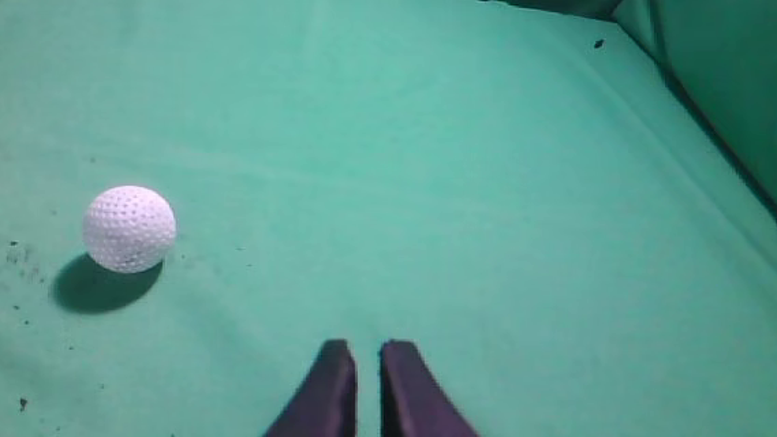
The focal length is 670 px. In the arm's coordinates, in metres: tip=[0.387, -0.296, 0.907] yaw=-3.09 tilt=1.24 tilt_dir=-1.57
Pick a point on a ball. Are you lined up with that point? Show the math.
Ball: pixel (129, 228)
Going straight down, the gripper lands: below the picture
Error right in the picture ≈ -0.081 m
Error up in the picture ≈ 0.128 m
Picture right, in the arm's axes = (cos(yaw), sin(yaw)) = (cos(-3.09), sin(-3.09)) = (-0.999, -0.052)
Picture up, in the arm's axes = (-sin(yaw), cos(yaw)) = (0.052, -0.999)
Move = error right × picture right + error up × picture up = -0.081 × (-0.999, -0.052) + 0.128 × (0.052, -0.999) = (0.088, -0.124) m
Target = tip + move = (0.387, -0.296) + (0.088, -0.124) = (0.475, -0.420) m
Distance to move = √(0.088² + (-0.124)²) = 0.152 m
Lined up (within 0.02 m)? 0.152 ≥ 0.02, so no
